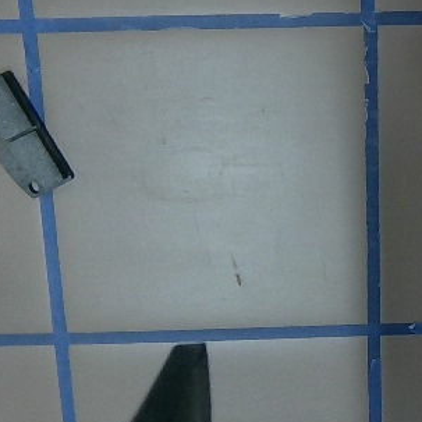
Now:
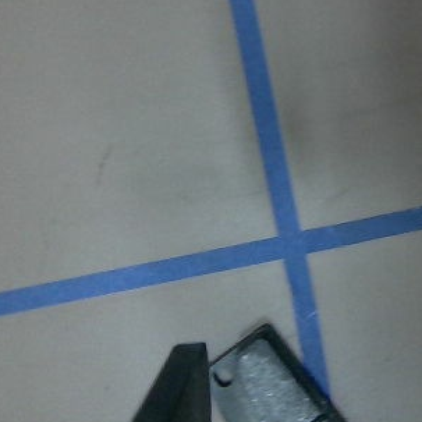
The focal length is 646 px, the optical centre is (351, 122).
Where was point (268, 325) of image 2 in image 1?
[9, 71]
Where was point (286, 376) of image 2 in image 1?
[13, 100]
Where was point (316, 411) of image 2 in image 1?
[30, 125]
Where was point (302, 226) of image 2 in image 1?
[36, 15]
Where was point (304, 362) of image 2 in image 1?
[29, 97]
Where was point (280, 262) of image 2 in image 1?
[20, 35]
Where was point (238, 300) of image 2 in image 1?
out of view
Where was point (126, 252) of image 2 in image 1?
out of view
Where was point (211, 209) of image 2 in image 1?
out of view
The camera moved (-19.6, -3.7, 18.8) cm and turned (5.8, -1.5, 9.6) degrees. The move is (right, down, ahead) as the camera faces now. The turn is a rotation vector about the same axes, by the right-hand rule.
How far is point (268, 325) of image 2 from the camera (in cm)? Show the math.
Same point in image 1: (9, 71)
Lens distortion: small
Without the rotation = (9, 71) rotated by (-5.8, 1.5, -9.6) degrees = (32, 192)
Shift in x = 32 - 268 = -236 px
Pixels from centre = 32 - 351 = -319 px
Depth = (focal length × move right - pixels from centre × move ahead) / shift = (646 × (-19.6) - (-319) × 18.8) / (-236) = (-12661.6 - (-5997.2)) / (-236) = -6664.4 / (-236) = 28.2 cm
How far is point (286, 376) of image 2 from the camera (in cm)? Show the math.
Same point in image 1: (13, 100)
Lens distortion: small
Without the rotation = (13, 100) rotated by (-5.8, 1.5, -9.6) degrees = (39, 220)
Shift in x = 39 - 286 = -247 px
Pixels from centre = 39 - 351 = -312 px
Depth = (focal length × move right - pixels from centre × move ahead) / shift = (646 × (-19.6) - (-312) × 18.8) / (-247) = (-12661.6 - (-5865.6)) / (-247) = -6796 / (-247) = 27.5 cm
